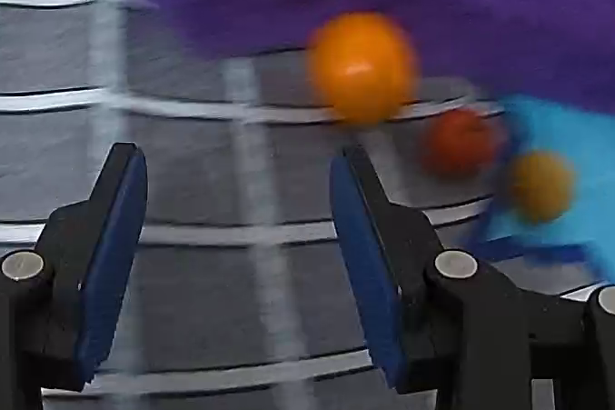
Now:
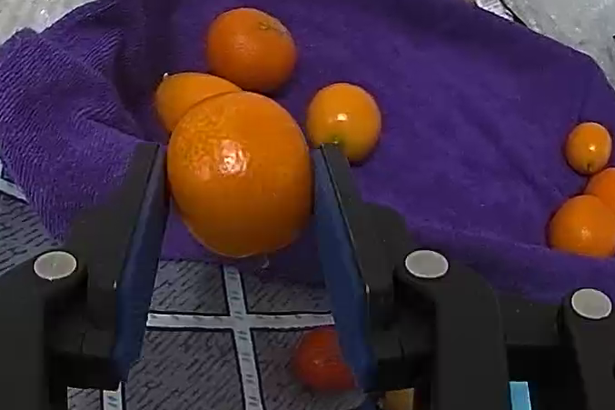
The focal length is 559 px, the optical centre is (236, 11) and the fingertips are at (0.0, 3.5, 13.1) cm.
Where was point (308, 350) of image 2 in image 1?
[438, 137]
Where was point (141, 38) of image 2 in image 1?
out of view
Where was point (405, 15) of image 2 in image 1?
out of view
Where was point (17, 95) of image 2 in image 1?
out of view
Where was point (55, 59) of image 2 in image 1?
out of view
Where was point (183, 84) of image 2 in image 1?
out of view
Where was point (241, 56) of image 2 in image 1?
out of view
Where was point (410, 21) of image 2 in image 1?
out of view
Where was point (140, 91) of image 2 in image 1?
out of view
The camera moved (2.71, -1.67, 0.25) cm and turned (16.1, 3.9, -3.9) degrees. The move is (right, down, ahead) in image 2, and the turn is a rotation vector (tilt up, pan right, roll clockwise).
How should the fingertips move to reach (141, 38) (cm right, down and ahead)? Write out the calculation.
Match in image 1: out of view, so can't triangulate
Estimated depth ≈ 21.5 cm
Right of the camera = (x − centre x) × depth / focal length = (141 − 236) × 21.5 / 559 = -3.7 cm
Down from the camera = (y − centre y) × depth / focal length = (38 − 11) × 21.5 / 559 = 1.0 cm
From the fingertips = (right, down, depth) − fingertips = (-3.7, 1.0, 21.5) − (0.0, 3.5, 13.1) = (-3.7, -2.5, 8.4) cm
Between the fingers? no
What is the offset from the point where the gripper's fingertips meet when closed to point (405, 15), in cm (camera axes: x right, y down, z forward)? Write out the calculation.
Match in image 1: out of view, so can't triangulate
Estimated depth ≈ 34.5 cm
Right of the camera ≈ 10.8 cm
Down from the camera ≈ 0.3 cm
From the fingertips = (right, down, depth) − fingertips = (10.8, 0.3, 34.5) − (0.0, 3.5, 13.1) = (10.8, -3.2, 21.4) cm
Between the fingers? no
